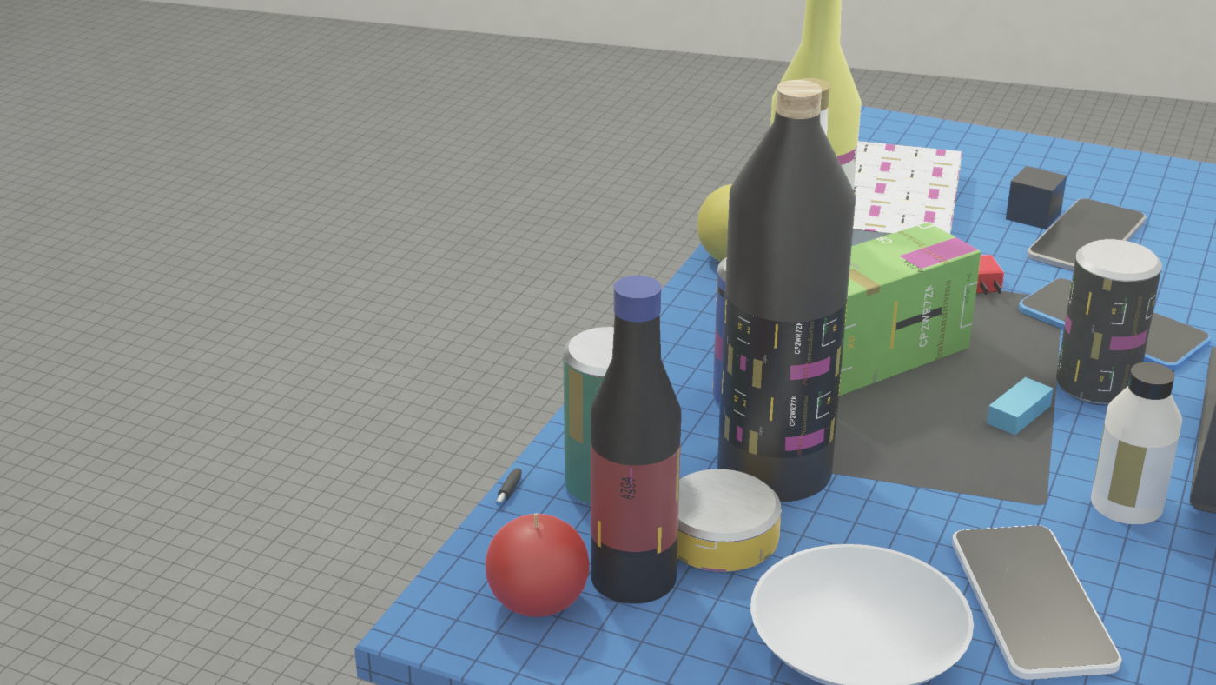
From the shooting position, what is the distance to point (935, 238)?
1.407m

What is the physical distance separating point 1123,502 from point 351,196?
2.145 meters

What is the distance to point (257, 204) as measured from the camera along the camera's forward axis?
3110 millimetres

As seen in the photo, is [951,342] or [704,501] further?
[951,342]

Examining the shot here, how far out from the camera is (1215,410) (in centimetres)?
112.2

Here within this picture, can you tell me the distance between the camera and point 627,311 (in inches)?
41.08

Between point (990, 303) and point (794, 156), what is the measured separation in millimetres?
449

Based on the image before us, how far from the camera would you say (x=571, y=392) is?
1194 mm

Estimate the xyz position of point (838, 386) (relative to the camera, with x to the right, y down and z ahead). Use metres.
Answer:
(0.169, 0.032, 1.225)

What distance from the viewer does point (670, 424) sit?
3.542 feet

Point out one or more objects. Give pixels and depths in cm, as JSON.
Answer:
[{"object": "plug", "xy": [509, 486], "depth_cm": 124.5}, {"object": "block", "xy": [1020, 406], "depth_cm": 132.6}]

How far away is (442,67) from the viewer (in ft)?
12.173

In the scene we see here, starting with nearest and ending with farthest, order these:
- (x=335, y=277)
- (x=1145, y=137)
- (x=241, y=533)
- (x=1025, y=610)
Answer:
1. (x=1025, y=610)
2. (x=241, y=533)
3. (x=335, y=277)
4. (x=1145, y=137)

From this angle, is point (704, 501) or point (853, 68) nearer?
point (704, 501)

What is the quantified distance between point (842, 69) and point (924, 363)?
258 mm

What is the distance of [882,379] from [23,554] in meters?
1.316

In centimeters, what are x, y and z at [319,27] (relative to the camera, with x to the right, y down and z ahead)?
(-68.0, -74.2, 392.8)

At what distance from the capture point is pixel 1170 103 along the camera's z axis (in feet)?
11.617
